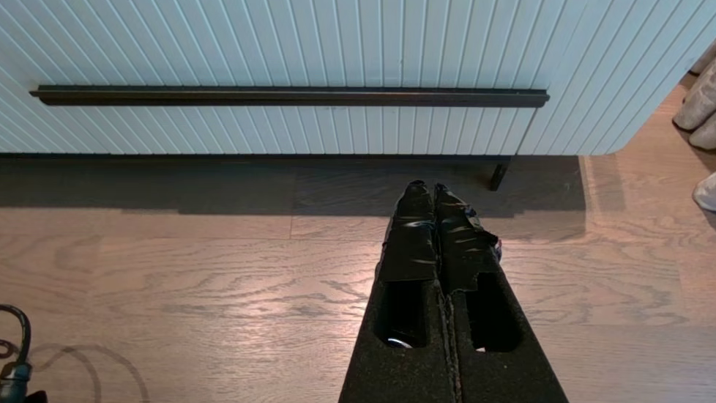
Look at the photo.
From the camera, how far is the bar handle @ column 287, row 96?
About 0.561 metres
Find the real distance, not the image one, between the surface at column 356, row 9 and the bar handle @ column 287, row 96.
About 0.143 metres
Say which is more distant from the camera: the surface at column 624, row 117 or the surface at column 130, row 313.
The surface at column 130, row 313
I'm trying to tell which is farther from the camera, the surface at column 356, row 9 or the surface at column 47, row 187.
The surface at column 47, row 187
The surface at column 549, row 24 closer than the surface at column 564, row 324?
Yes
Distance of the surface at column 532, row 80 from the lens?
About 0.527 metres
